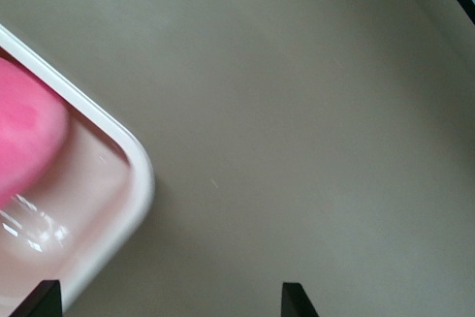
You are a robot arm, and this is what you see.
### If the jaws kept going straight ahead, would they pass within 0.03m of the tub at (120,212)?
No.

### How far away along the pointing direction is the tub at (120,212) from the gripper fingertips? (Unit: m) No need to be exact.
0.18

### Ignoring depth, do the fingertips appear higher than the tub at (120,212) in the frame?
No.

